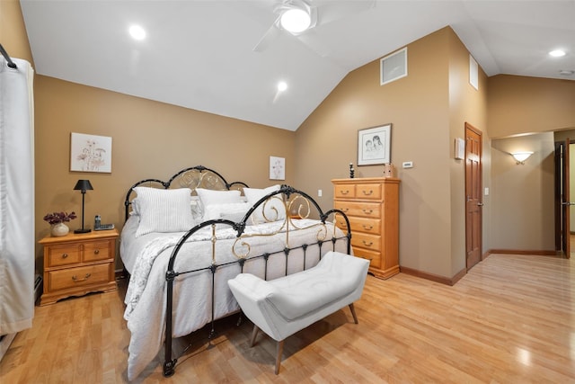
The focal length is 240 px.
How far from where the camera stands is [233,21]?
2760mm

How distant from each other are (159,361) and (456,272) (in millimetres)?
3311

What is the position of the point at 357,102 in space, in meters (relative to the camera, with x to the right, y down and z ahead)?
(1.14, -1.47, 3.90)

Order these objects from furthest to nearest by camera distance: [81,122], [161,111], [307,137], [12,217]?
[307,137]
[161,111]
[81,122]
[12,217]

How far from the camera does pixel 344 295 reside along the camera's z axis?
72.7 inches

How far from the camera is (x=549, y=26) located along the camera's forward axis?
2.45 metres

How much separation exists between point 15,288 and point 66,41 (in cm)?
254

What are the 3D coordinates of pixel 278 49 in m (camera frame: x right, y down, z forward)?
(-0.13, -1.98, 3.32)

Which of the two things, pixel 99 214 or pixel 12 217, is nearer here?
pixel 12 217

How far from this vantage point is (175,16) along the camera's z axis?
256cm

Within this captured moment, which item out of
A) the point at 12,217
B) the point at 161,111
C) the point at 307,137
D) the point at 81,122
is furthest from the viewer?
the point at 307,137

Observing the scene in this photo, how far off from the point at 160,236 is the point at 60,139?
1862 millimetres

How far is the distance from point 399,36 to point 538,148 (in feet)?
11.0

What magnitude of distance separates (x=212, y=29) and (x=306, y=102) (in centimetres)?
209

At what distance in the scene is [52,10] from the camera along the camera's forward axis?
2.28 m

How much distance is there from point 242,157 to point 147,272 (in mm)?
2967

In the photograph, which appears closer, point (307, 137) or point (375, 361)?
point (375, 361)

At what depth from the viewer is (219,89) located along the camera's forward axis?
11.9 ft

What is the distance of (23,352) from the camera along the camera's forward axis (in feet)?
5.41

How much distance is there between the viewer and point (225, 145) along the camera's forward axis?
4102mm

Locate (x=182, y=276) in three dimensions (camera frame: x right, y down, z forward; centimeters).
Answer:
(-68, 55, 155)

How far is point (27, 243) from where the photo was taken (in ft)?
4.90

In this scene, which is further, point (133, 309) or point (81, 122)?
point (81, 122)
